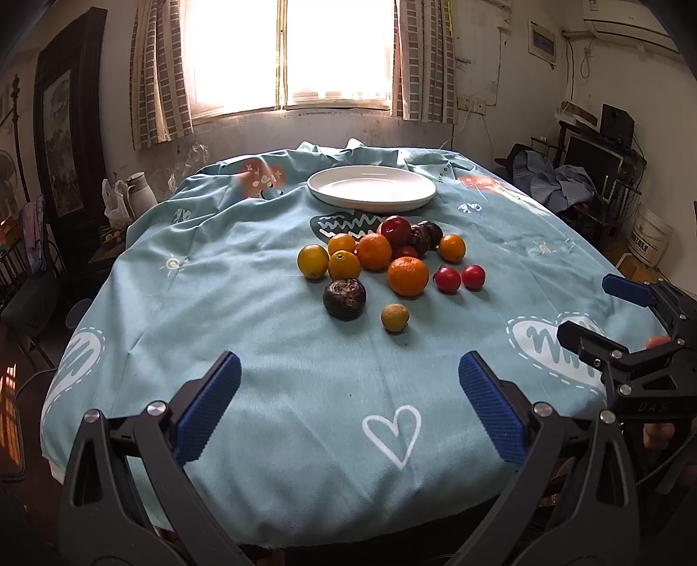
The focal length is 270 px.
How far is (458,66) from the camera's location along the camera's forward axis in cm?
100.4

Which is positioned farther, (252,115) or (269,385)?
(252,115)

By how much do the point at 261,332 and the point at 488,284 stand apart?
27.2cm

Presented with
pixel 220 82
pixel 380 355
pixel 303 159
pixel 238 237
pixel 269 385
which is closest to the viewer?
pixel 269 385

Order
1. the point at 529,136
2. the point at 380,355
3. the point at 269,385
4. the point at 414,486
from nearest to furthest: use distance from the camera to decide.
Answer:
the point at 414,486
the point at 269,385
the point at 380,355
the point at 529,136

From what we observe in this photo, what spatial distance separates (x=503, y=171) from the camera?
48.16 inches

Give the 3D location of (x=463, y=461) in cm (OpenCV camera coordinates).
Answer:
(7.7, 12.4, 13.5)

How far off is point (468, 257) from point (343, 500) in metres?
0.334

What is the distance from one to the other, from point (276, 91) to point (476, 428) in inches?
53.53

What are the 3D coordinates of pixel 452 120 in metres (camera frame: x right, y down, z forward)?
(0.504, -0.755, 1.065)

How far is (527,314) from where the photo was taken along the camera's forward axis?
0.257 meters

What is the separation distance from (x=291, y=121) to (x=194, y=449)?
1.363 metres

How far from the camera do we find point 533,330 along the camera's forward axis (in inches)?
9.22

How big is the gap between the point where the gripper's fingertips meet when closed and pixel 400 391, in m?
0.093

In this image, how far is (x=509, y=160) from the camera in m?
1.155

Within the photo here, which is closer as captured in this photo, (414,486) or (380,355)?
(414,486)

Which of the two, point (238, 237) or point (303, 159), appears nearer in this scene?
point (238, 237)

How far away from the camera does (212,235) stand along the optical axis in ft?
1.269

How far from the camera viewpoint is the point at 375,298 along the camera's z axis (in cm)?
29.1

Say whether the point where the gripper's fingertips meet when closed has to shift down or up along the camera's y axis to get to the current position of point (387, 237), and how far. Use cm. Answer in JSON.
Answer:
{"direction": "up", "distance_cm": 8.3}

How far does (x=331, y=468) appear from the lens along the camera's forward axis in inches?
5.50

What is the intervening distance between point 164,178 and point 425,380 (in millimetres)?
1504

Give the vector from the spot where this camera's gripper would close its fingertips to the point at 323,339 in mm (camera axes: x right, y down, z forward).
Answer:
(-23, 24, 114)

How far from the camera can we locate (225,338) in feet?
0.779

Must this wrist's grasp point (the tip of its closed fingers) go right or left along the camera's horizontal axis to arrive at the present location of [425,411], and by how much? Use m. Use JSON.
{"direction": "right", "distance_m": 0.058}

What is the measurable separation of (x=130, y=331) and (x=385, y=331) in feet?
0.910

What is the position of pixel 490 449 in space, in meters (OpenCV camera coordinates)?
(0.099, 0.121, 0.138)
